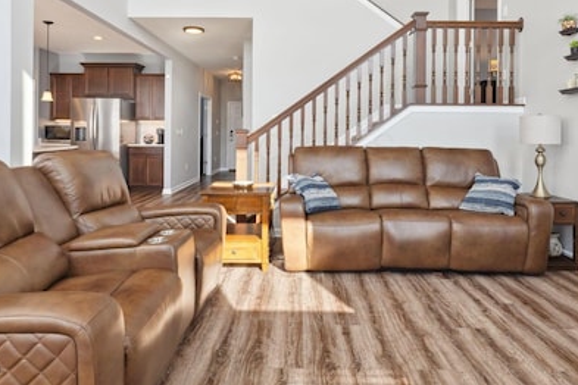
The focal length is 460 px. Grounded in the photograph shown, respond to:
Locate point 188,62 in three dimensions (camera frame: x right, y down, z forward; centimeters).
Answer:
(-198, -260, 893)

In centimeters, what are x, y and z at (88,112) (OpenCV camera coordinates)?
(-352, -143, 806)

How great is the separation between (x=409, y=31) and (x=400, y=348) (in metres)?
3.63

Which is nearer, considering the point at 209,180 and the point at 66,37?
the point at 66,37

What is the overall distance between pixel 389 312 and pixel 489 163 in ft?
6.64

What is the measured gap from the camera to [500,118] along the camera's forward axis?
4.72 meters

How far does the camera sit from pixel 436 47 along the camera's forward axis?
5259 millimetres

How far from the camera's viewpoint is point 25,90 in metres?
3.52

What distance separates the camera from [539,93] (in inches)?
171

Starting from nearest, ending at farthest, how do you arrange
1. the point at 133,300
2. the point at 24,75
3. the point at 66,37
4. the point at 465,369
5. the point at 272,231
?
the point at 133,300, the point at 465,369, the point at 24,75, the point at 272,231, the point at 66,37

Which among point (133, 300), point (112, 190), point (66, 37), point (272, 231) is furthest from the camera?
point (66, 37)

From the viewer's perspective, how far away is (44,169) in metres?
2.55

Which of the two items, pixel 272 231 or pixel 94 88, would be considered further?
pixel 94 88

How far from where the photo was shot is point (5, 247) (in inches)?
73.9

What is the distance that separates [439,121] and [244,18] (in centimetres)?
277

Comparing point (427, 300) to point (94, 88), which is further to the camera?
point (94, 88)

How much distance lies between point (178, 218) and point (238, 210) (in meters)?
0.82

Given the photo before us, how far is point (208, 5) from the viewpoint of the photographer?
221 inches

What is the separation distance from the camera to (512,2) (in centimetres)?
478

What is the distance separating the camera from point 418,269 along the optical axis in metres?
3.82

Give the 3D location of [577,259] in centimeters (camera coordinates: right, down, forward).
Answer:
(241, 55, 386)

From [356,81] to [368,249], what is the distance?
2522 millimetres

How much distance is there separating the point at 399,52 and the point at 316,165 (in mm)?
2262
